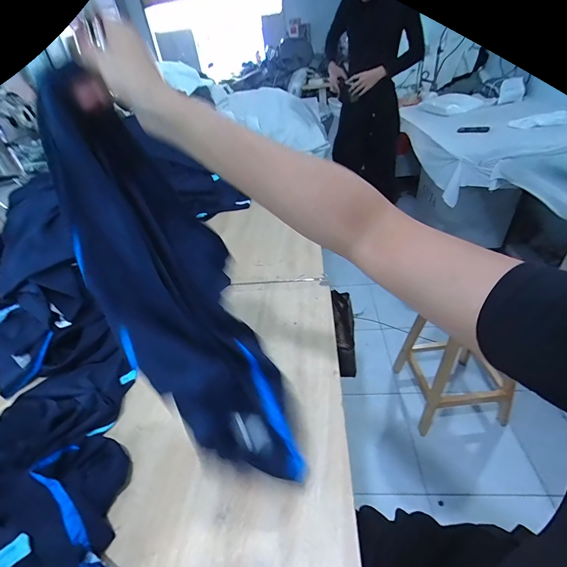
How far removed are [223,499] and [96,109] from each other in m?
0.55

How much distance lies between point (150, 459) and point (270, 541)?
24.0 cm

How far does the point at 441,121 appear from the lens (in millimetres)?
1724

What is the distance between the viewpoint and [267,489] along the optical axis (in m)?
0.47

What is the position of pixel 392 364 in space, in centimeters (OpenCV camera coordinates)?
(53.2, 39.4, 151.7)

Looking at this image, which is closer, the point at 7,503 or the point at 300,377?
the point at 7,503

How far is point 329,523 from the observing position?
1.422 ft

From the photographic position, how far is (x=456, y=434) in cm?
124.1

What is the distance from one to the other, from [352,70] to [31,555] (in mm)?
2139

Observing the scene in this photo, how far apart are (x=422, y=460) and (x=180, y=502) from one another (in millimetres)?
1043

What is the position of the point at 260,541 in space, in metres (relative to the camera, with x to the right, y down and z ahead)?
(-0.032, 0.356, 0.429)

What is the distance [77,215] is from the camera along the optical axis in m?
0.38

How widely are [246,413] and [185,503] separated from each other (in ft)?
0.52

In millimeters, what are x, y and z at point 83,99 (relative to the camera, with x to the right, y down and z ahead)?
(-213, -196, 331)

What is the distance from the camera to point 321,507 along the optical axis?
1.466ft

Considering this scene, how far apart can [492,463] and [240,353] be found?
1.21 metres

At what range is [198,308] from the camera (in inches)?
17.59

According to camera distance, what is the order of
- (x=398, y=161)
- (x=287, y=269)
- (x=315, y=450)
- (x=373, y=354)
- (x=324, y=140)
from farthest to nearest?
(x=398, y=161), (x=324, y=140), (x=373, y=354), (x=287, y=269), (x=315, y=450)

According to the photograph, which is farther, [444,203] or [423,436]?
[444,203]

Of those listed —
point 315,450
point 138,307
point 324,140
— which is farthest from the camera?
point 324,140

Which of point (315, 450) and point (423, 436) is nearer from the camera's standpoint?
point (315, 450)

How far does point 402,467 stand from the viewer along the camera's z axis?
1167 millimetres

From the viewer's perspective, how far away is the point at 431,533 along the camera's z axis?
466 millimetres
